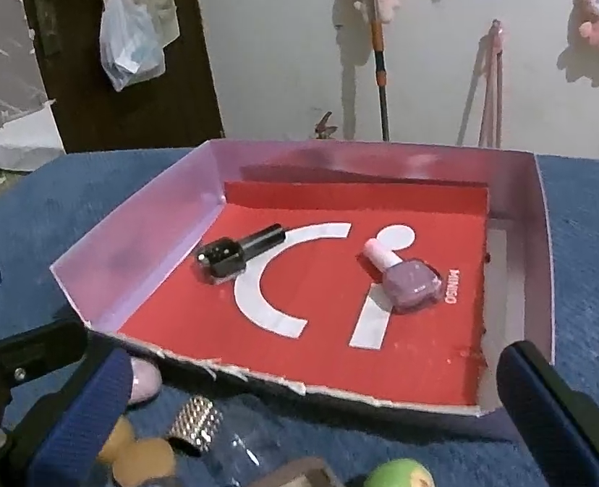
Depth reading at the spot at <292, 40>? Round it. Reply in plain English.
147 centimetres or so.

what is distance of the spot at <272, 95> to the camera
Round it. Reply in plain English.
Estimated at 163 centimetres.

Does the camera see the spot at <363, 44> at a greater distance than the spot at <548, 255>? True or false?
true

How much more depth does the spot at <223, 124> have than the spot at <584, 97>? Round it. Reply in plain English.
Approximately 56 centimetres.

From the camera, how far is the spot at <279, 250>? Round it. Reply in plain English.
Depth: 38 centimetres.

